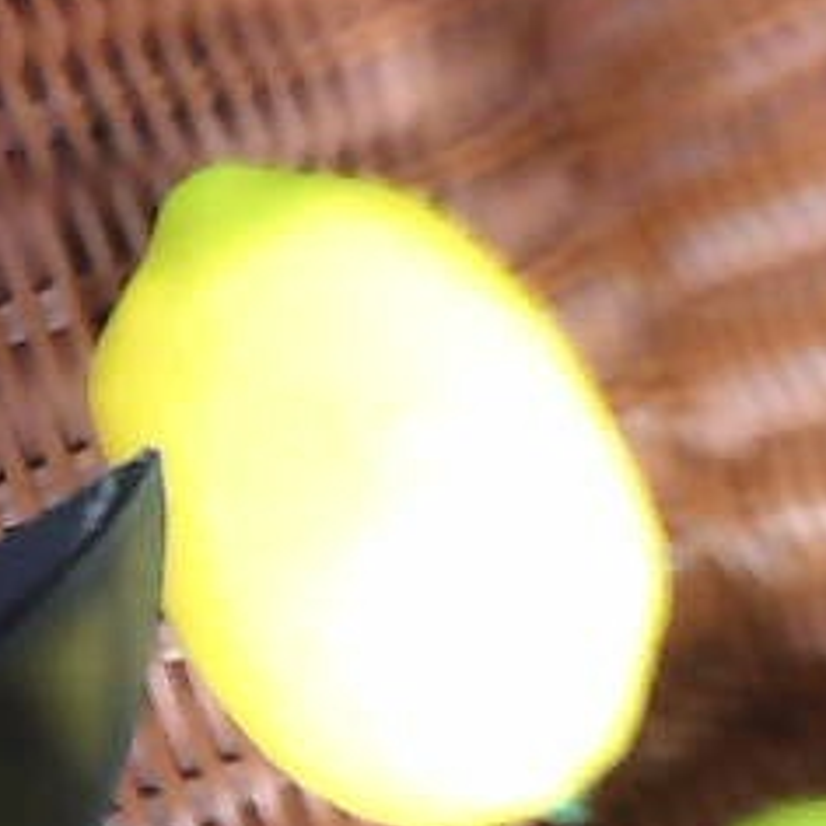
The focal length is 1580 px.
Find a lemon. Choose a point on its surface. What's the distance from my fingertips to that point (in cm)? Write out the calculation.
Where the fingertips would meet: pixel (553, 501), depth ≈ 13.3 cm
Lemon: pixel (414, 572), depth ≈ 16.9 cm
Forward = object depth − fingertip depth = 16.9 − 13.3 = 3.6 cm
Right of the fingertips ≈ -1.5 cm
Down from the fingertips ≈ 1.5 cm
Total distance = √(forward² + right² + down²) = √(3.6² + (-1.5)² + 1.5²) = 4.2 cm
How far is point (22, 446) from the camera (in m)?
0.21
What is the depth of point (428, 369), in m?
0.17
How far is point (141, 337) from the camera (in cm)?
18.0
